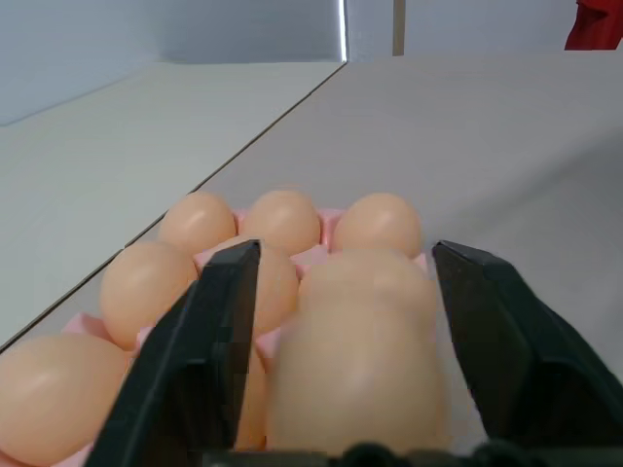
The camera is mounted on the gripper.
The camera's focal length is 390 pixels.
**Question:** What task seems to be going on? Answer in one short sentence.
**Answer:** The gripper seems to be picking up or placing an egg in a pink tray.

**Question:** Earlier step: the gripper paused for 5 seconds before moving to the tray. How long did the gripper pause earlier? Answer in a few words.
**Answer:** 5 seconds

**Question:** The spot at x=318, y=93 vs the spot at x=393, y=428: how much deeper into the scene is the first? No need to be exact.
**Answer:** 390 millimeters

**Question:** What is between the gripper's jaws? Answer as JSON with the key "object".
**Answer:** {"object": "egg"}

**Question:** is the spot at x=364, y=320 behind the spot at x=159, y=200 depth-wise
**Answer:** no

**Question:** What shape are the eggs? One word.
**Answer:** Oval

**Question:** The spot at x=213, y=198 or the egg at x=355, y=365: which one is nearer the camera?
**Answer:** the egg at x=355, y=365

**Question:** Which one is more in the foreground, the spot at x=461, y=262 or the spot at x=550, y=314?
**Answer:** the spot at x=550, y=314

